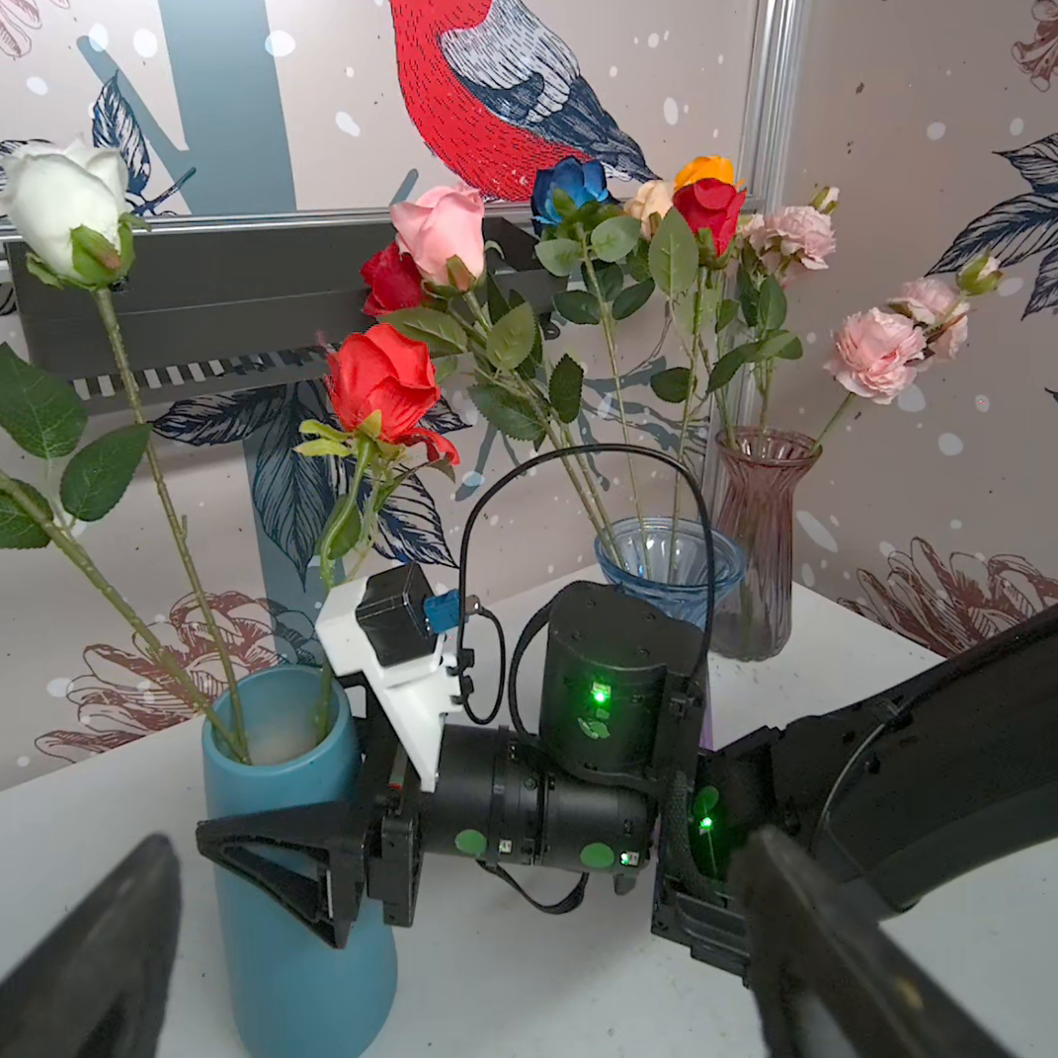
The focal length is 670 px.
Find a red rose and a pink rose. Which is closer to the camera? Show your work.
Red rose: at (378, 368), depth ≈ 38.0 cm
Pink rose: at (879, 340), depth ≈ 54.5 cm
Compare the depths: 38.0 < 54.5
Closer: red rose
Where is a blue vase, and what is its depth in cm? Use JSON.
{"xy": [313, 999], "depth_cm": 36.5}
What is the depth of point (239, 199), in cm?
56.6
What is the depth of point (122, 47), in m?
0.49
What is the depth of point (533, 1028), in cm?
40.4
